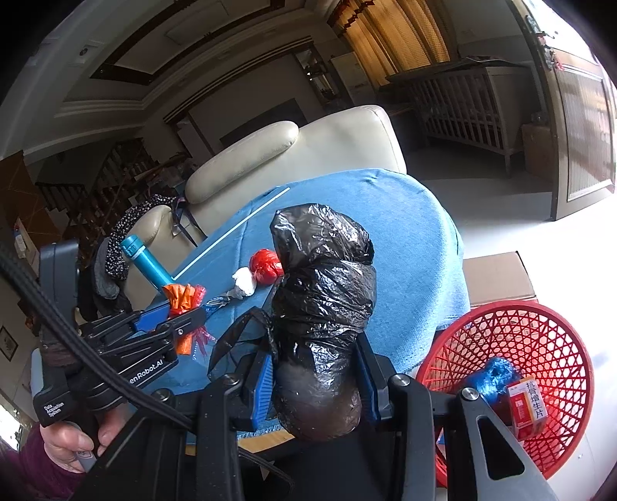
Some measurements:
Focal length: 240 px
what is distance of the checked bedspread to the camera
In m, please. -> not in frame
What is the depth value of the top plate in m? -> no top plate in view
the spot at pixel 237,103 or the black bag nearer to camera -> black bag
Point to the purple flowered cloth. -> not in this picture
